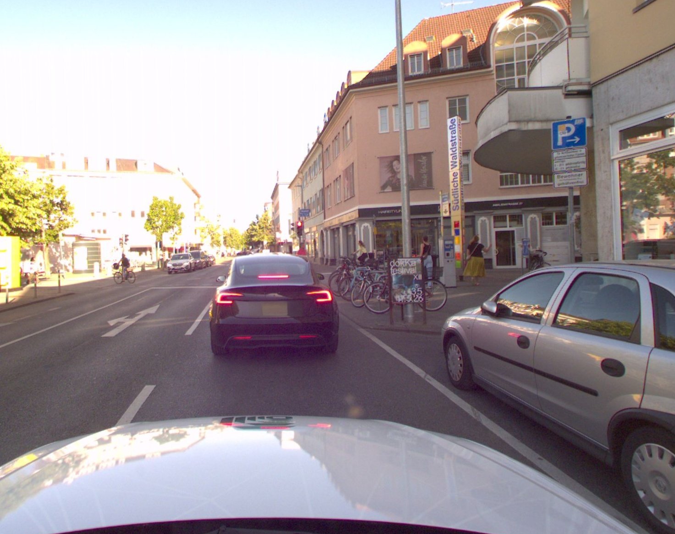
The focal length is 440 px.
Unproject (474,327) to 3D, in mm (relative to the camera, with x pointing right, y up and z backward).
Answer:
(1254, -569, -4704)

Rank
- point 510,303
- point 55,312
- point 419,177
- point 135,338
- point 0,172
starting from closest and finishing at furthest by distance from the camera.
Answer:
1. point 510,303
2. point 135,338
3. point 55,312
4. point 0,172
5. point 419,177

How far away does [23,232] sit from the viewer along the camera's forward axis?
19.8 metres

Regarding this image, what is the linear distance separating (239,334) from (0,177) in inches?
760

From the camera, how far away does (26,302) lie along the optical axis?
13.7m

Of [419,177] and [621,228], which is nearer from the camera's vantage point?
[621,228]

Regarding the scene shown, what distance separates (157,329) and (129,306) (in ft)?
14.6

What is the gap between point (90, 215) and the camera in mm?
71877

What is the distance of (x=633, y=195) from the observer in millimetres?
9345

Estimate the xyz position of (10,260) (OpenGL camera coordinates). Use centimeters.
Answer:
(-1439, 23, -1713)

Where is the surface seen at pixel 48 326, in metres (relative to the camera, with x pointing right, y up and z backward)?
(-6.41, -1.33, -8.85)

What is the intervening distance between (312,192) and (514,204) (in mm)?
23915

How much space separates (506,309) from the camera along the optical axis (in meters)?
4.38

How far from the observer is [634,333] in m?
2.98

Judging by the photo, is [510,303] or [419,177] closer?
[510,303]

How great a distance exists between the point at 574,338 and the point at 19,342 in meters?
8.21

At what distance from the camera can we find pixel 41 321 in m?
9.78

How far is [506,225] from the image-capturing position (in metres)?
27.7

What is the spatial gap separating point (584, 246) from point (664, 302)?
10.2 metres

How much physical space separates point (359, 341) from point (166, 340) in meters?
3.22

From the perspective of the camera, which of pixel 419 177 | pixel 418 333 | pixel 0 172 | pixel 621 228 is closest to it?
pixel 418 333

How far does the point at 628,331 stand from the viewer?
3007 mm

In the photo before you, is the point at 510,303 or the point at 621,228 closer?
the point at 510,303
